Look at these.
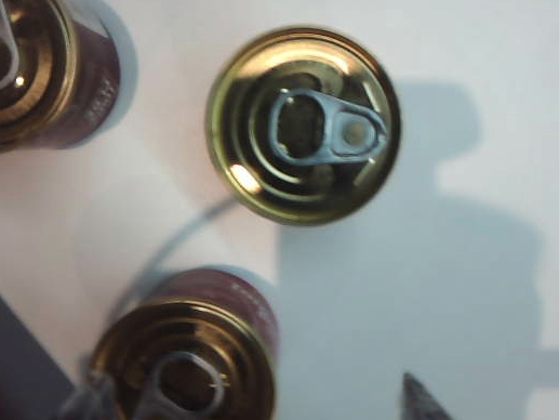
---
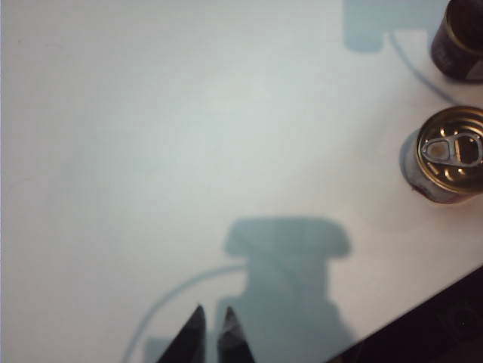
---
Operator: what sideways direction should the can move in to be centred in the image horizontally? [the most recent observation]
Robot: Left
